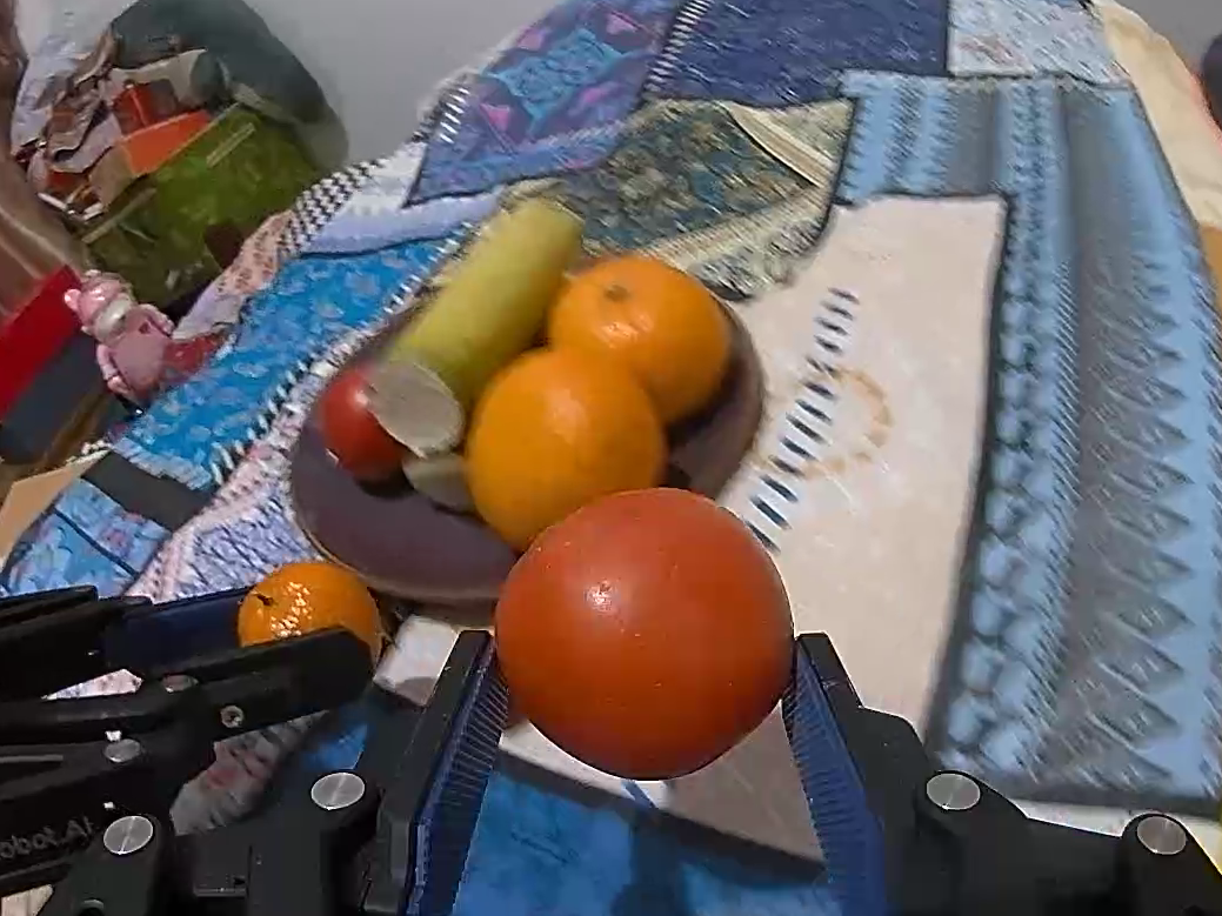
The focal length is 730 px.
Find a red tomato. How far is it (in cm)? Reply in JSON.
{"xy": [645, 634], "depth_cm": 9.6}
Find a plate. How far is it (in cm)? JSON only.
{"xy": [401, 540], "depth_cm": 26.0}
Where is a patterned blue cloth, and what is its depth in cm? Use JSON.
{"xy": [1013, 287], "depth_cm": 23.9}
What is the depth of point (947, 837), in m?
0.067
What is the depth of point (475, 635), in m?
0.113
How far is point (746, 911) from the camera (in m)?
0.152
